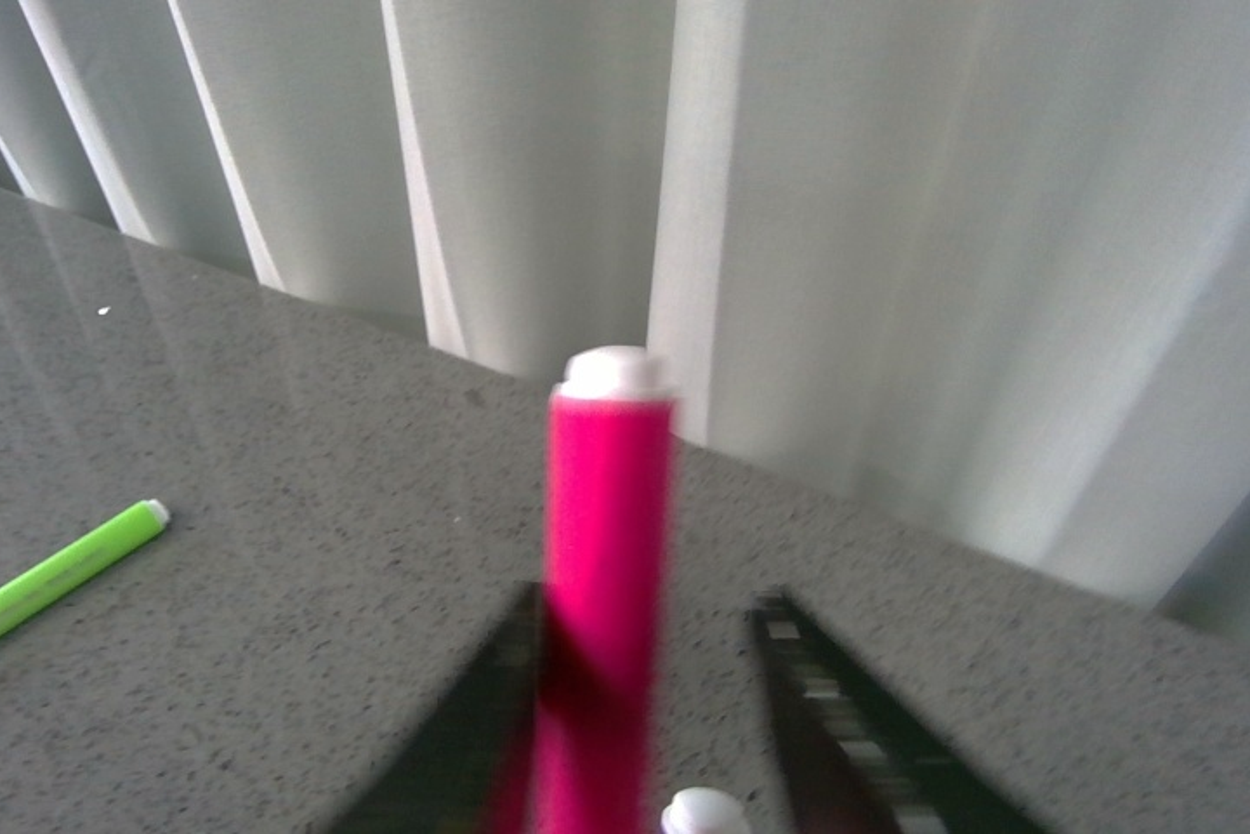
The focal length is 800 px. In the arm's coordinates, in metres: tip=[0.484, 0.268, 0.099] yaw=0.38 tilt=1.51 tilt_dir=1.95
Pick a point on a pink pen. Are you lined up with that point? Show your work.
Pink pen: pixel (613, 403)
Spot straight below the gripper: (627, 608)
Gap right in the image ≈ -0.002 m
Gap up in the image ≈ 0.001 m
Image right, in the arm's axes = (cos(yaw), sin(yaw)) = (cos(0.38), sin(0.38)) = (0.929, 0.371)
Image up, in the arm's axes = (-sin(yaw), cos(yaw)) = (-0.371, 0.929)
Move = gap right × image right + gap up × image up = -0.002 × (0.929, 0.371) + 0.001 × (-0.371, 0.929) = (-0.002, 0.000) m
New position = tip + move = (0.484, 0.268) + (-0.002, 0.000) = (0.482, 0.268) m
Distance to move = √((-0.002)² + 0.000²) = 0.002 m
Lined up (within 0.02 m)? 0.002 < 0.02, so yes
